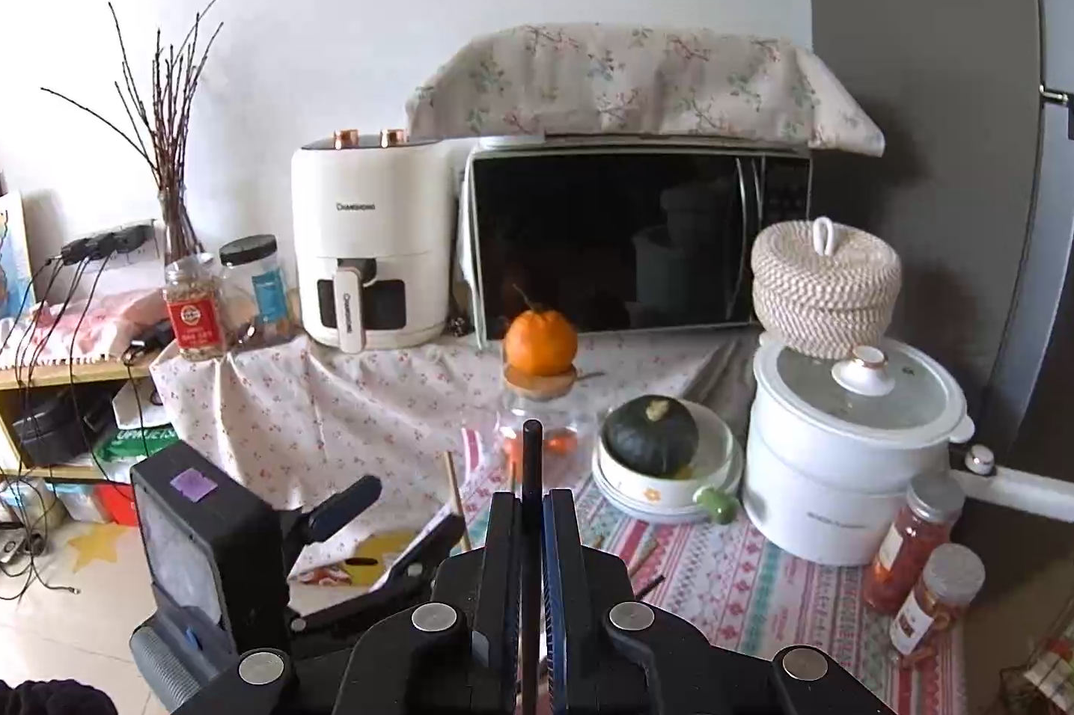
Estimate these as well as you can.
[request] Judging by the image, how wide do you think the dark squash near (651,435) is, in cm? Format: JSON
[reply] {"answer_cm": 11.0}
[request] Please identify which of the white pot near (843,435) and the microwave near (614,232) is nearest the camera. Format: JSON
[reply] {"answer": "white pot"}
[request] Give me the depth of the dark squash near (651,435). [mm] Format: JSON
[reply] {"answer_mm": 574}
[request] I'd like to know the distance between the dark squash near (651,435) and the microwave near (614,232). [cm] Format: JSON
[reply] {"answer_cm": 27.1}
